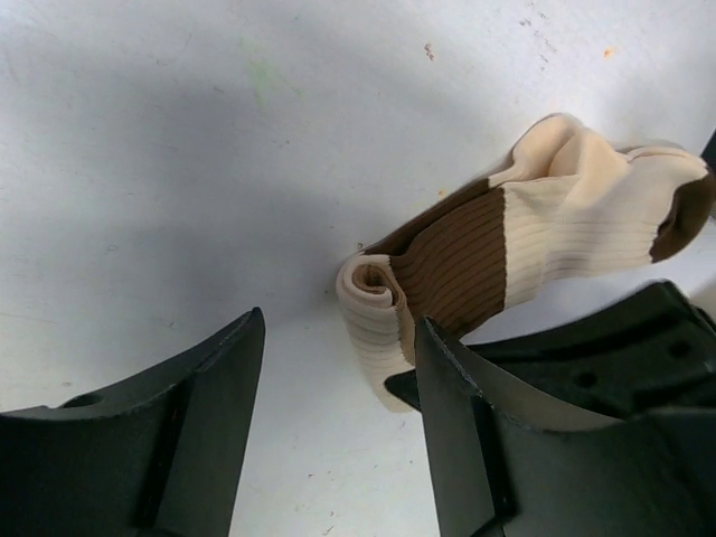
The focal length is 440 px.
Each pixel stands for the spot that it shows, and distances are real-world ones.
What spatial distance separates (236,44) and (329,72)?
31mm

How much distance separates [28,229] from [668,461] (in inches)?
5.59

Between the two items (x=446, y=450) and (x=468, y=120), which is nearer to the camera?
(x=446, y=450)

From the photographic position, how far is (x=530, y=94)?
0.626 ft

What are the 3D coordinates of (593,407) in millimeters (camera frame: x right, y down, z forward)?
(90, 52, 165)

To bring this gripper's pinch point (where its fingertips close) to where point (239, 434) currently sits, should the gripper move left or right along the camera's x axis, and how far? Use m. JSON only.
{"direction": "left", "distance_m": 0.026}

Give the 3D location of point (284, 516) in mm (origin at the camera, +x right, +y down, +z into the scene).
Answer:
(-37, 128, 227)

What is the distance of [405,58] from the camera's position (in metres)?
0.15

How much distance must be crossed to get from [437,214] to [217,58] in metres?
0.11

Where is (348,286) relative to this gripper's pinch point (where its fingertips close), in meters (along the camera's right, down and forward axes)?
(0.003, -0.012, 0.016)

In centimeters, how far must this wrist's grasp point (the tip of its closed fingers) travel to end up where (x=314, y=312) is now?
3.2

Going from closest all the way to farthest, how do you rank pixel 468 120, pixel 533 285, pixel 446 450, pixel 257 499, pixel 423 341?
1. pixel 446 450
2. pixel 423 341
3. pixel 468 120
4. pixel 257 499
5. pixel 533 285

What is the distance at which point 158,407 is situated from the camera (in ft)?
0.24

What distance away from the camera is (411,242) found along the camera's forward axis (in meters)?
0.19

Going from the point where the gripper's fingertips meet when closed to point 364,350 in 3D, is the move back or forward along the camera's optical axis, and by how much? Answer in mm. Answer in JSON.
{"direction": "forward", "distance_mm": 33}

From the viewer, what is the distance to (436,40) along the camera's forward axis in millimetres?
156

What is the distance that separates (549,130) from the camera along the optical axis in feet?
0.68

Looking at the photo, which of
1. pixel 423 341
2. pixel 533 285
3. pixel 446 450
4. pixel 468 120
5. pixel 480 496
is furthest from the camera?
pixel 533 285

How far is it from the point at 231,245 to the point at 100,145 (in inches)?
1.90

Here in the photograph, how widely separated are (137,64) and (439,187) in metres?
0.12

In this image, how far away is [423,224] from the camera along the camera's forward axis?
0.622ft

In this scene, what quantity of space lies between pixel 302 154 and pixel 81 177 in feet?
0.21

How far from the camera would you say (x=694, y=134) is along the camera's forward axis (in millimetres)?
281

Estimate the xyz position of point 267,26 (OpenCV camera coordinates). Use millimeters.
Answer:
(-26, -71, 126)

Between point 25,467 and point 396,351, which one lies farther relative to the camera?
point 396,351

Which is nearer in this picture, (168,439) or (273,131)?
(168,439)

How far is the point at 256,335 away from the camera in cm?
13.7
